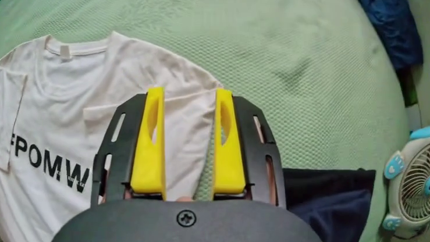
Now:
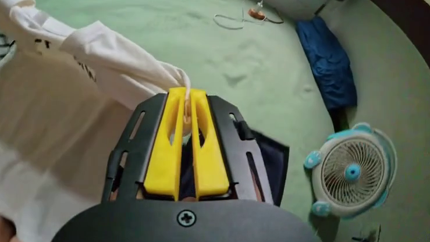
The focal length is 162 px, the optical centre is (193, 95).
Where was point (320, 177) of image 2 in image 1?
[398, 189]
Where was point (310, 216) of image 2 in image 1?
[379, 230]
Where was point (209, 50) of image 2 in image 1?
[238, 29]
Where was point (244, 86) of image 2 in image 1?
[311, 81]
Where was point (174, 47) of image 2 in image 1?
[175, 46]
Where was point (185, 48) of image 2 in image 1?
[196, 40]
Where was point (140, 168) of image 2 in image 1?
on the gripper
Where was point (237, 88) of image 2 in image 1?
[301, 88]
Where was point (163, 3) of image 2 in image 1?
out of view
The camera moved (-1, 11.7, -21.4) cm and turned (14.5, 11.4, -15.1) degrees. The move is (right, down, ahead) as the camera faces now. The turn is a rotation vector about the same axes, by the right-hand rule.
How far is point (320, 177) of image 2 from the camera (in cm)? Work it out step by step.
Match in image 1: (398, 189)
Lens distortion: too large to triangulate
Depth by eye ≈ 35.0 cm
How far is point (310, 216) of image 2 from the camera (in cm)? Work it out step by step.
Match in image 1: (379, 230)
Lens distortion: too large to triangulate
Depth by eye ≈ 31.9 cm
